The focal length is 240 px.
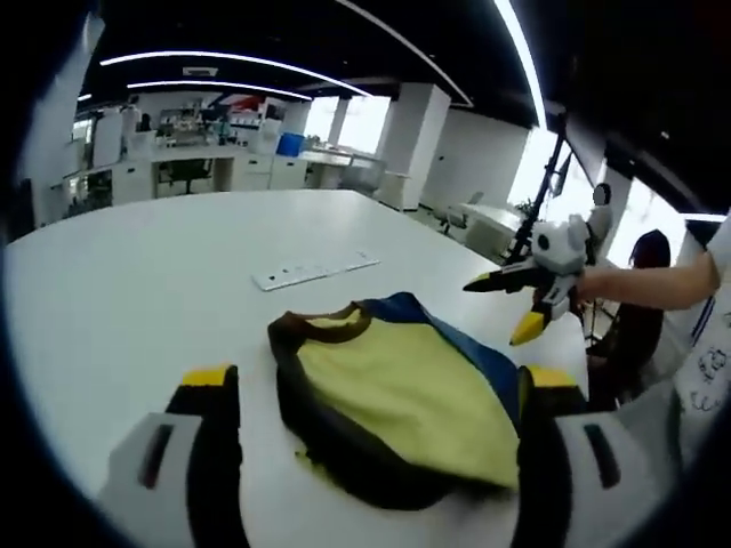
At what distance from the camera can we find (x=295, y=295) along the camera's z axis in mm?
377

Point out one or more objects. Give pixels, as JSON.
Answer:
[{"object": "white round tabletop", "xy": [137, 297]}]

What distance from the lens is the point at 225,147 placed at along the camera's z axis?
2149 millimetres

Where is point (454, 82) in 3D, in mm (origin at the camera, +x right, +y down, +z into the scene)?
(1388, -3272, 3172)

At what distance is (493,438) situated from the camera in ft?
0.57

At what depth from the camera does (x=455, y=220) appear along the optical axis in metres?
3.07

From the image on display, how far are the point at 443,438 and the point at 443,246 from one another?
0.70 m

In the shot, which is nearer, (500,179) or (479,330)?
(479,330)

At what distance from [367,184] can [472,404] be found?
275.7 centimetres

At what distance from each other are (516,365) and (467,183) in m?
5.05

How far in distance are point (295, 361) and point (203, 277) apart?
0.798ft

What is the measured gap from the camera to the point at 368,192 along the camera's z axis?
272.1cm

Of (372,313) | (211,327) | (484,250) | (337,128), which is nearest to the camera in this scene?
(211,327)

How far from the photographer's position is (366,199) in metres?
1.13

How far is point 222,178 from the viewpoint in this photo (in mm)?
1994

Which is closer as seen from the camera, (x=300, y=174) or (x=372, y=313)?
(x=372, y=313)

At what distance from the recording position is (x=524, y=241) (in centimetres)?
89.2

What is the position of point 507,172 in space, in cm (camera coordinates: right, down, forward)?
(269.5, -192.6, 411.6)
